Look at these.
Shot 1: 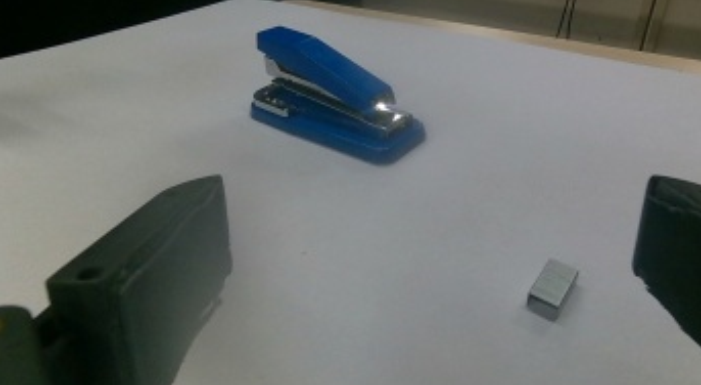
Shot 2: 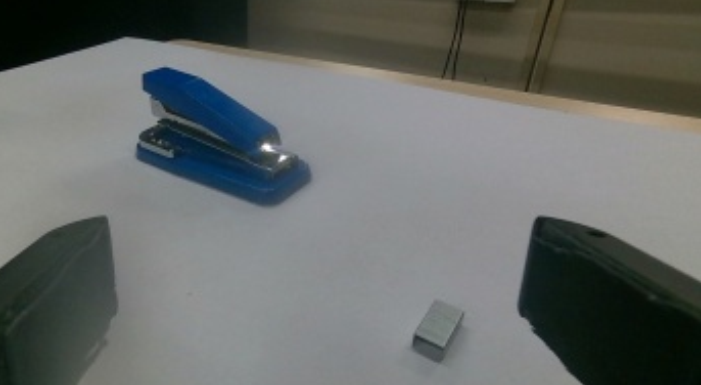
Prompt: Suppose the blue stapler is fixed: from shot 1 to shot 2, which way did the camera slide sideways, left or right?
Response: right

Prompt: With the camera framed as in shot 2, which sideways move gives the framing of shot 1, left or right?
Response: left

